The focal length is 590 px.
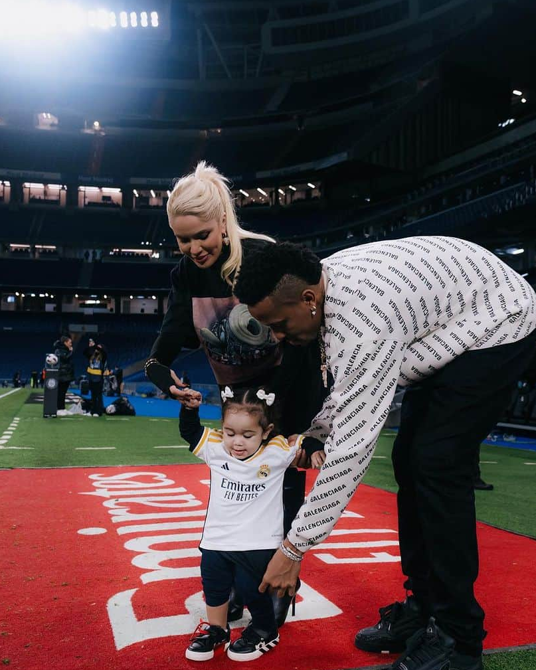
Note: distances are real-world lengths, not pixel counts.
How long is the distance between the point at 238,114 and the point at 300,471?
4310 cm

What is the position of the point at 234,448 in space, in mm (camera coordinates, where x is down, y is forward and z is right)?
(472, 2475, -139)

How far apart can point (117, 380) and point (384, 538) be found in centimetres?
1939

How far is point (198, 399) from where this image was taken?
2627mm

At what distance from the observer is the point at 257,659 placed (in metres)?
2.24

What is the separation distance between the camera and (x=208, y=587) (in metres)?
2.38

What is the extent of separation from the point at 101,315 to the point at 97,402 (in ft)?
109

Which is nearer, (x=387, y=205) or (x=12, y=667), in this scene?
(x=12, y=667)

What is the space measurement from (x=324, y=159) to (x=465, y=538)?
129ft

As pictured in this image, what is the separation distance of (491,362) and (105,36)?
42998mm

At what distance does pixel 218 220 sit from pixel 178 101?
44748mm

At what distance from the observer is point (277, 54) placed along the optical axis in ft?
121

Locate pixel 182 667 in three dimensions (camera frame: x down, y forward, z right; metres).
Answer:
(1.19, 2.14, -0.30)

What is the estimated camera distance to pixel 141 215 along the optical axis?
47.8 meters

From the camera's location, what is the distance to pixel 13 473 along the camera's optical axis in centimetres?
651

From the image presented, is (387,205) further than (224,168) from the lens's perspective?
No

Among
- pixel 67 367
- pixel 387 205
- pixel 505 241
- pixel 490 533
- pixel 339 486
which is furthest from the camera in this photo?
pixel 387 205

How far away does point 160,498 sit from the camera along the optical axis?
17.4 feet

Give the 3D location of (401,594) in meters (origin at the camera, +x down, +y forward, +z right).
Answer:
(1.29, 2.91, 0.67)

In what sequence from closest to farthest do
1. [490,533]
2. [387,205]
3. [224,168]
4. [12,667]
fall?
[12,667] → [490,533] → [387,205] → [224,168]

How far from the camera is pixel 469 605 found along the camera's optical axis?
200 cm

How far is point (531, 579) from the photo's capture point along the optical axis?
3.14m

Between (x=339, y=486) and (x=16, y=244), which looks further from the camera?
(x=16, y=244)
